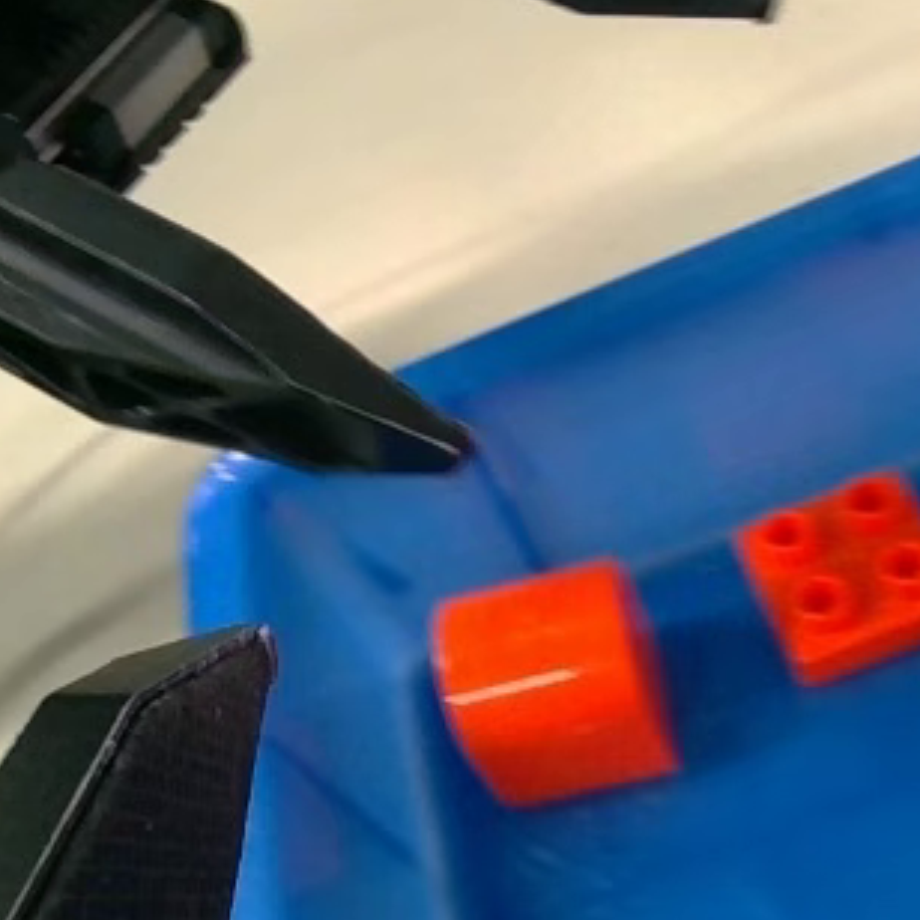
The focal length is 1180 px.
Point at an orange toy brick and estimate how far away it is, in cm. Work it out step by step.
Position in the image: (548, 658)
Endpoints: (523, 579), (577, 794)
Size in pixels = √((577 − 523)² + (794 − 579)²) = 222 px
Real size ≈ 3.7 cm
Depth = focal length × real size / size in pixels = 1180 × 3.7 / 222 = 19.7 cm
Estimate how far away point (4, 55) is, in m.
0.132
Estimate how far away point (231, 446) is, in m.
0.122
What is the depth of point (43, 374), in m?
0.129
